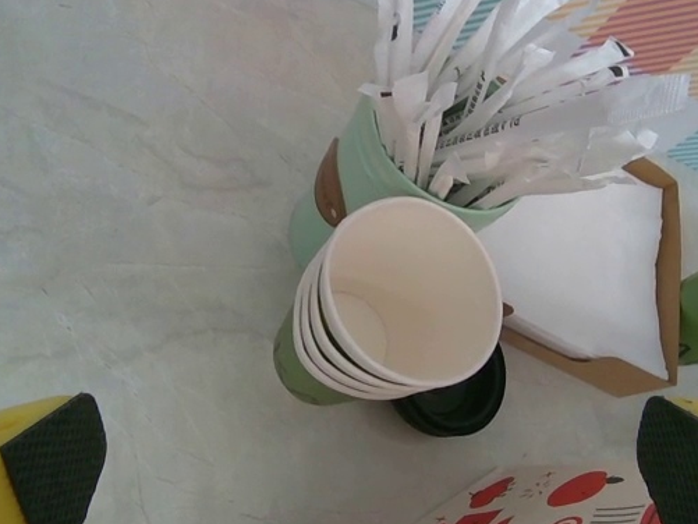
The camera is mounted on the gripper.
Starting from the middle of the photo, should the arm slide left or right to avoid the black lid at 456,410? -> left
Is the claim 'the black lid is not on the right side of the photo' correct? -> no
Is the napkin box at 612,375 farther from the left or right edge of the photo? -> left
